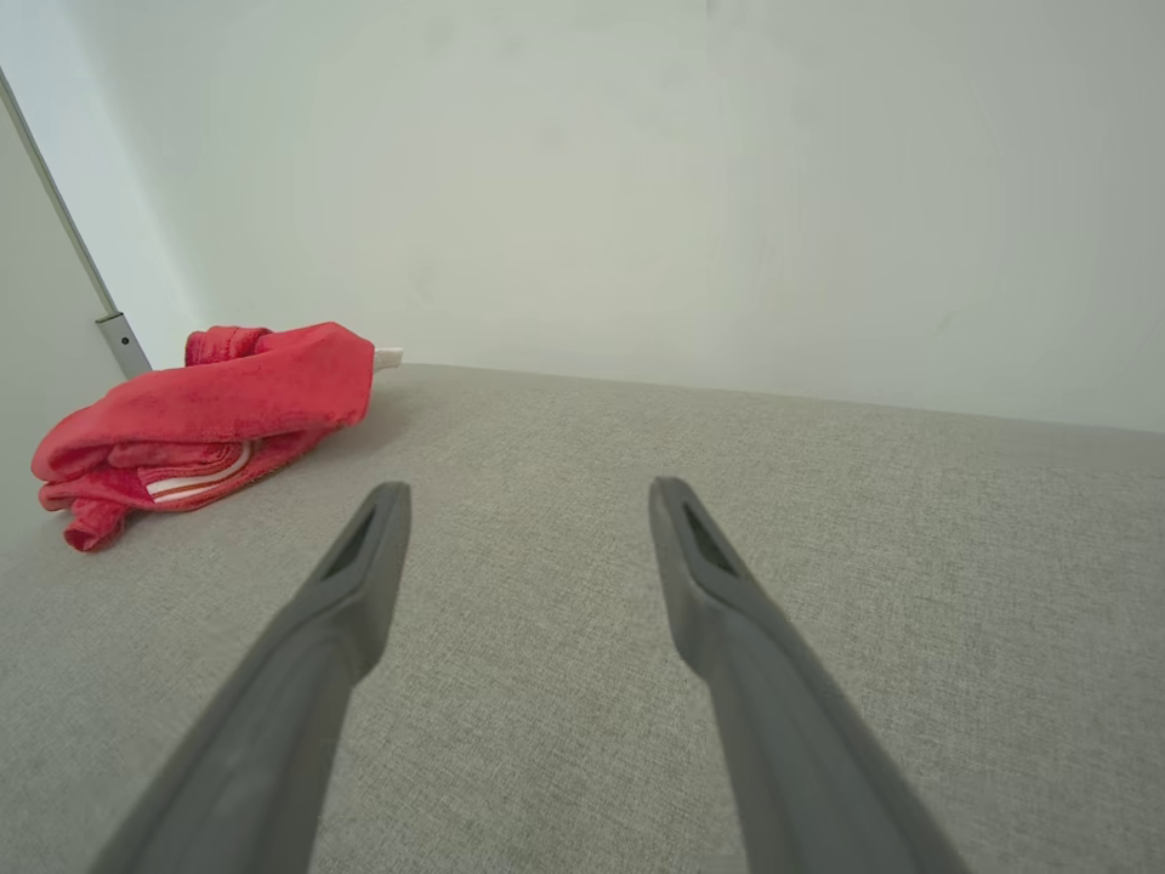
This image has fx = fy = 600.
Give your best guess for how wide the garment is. Maybe 0.081 m.
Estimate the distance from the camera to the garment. Somewhere near 0.354 m.
